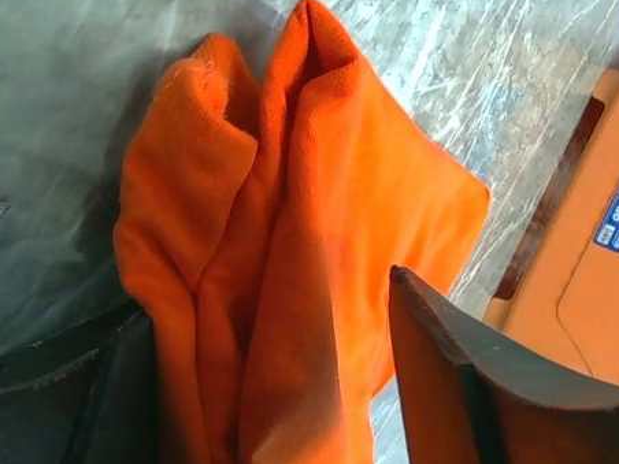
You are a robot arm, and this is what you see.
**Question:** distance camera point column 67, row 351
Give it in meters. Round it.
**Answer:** In camera coordinates, point column 67, row 351 has a depth of 0.08 m.

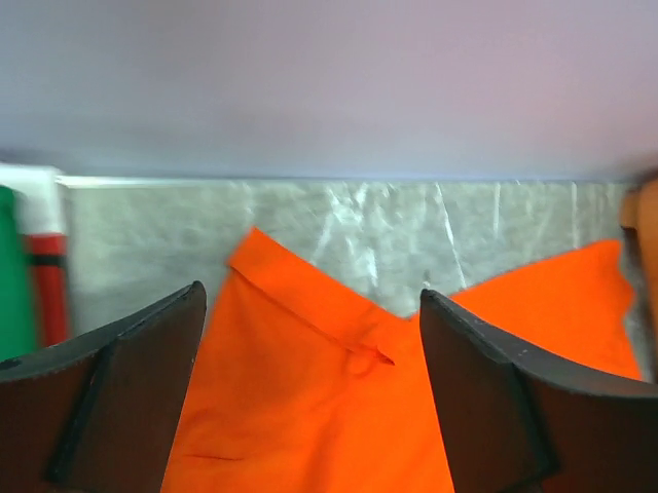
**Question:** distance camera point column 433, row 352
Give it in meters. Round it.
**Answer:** In camera coordinates, point column 433, row 352 has a depth of 0.13 m.

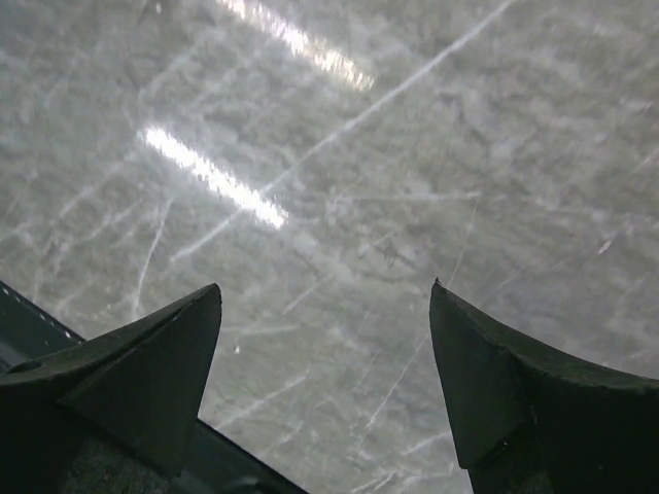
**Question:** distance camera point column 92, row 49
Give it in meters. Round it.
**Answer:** In camera coordinates, point column 92, row 49 has a depth of 0.28 m.

